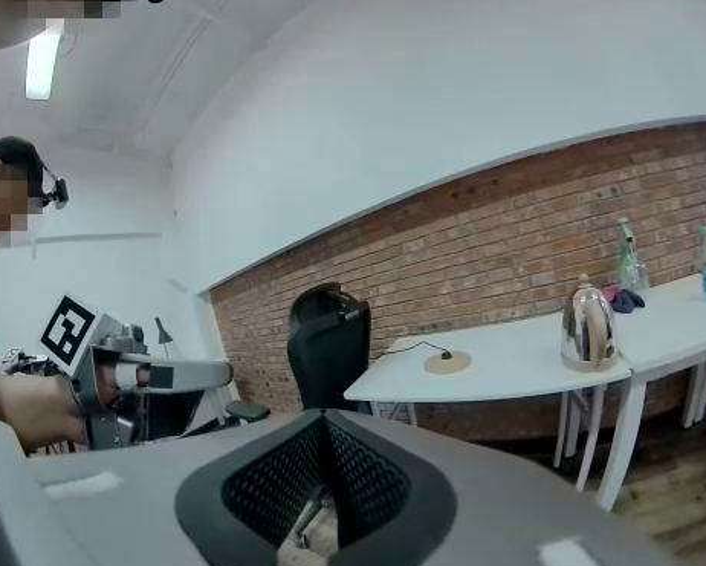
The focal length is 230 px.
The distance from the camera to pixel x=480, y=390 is fifty-three centimetres.
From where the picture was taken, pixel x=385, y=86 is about ninety-nine centimetres away.
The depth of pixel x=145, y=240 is one hundred eighty-three centimetres.
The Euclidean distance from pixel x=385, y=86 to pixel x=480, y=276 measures one hundred five centimetres.
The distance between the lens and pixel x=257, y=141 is one hundred forty-three centimetres.
